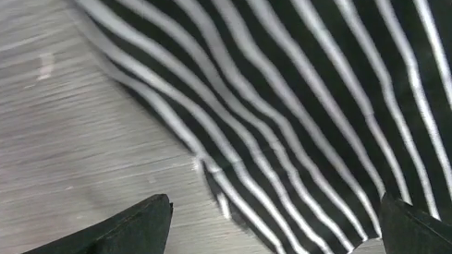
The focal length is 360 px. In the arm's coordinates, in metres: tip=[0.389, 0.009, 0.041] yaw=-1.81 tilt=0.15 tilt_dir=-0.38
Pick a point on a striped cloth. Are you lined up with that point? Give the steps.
Striped cloth: pixel (332, 72)
Where the gripper would land: (272, 156)
Gap right in the picture: about 0.024 m
Gap up in the picture: about 0.045 m
Picture right, in the arm's axes = (cos(yaw), sin(yaw)) = (cos(-1.81), sin(-1.81)) = (-0.237, -0.972)
Picture up, in the arm's axes = (-sin(yaw), cos(yaw)) = (0.972, -0.237)
Move = gap right * picture right + gap up * picture up = 0.024 * (-0.237, -0.972) + 0.045 * (0.972, -0.237) = (0.038, -0.034) m
Target = tip + move = (0.389, 0.009) + (0.038, -0.034) = (0.427, -0.025) m
Length of the move = sqrt(0.038^2 + (-0.034)^2) = 0.051 m
Lined up (within 0.02 m)? 0.051 >= 0.02, so no
